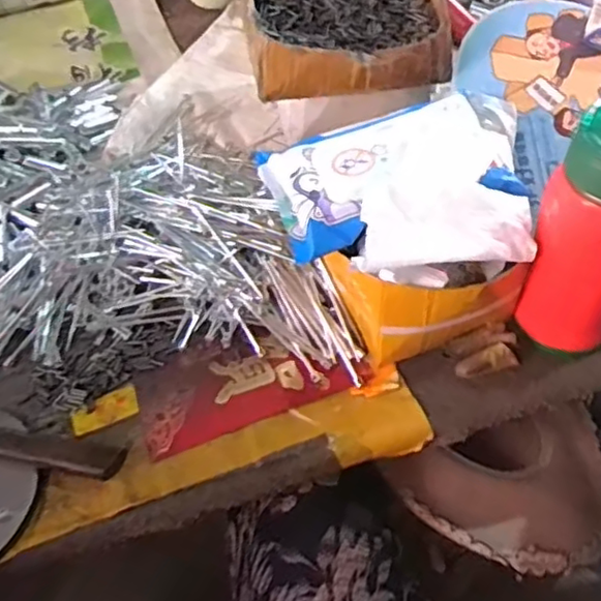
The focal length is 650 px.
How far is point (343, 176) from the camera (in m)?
0.452
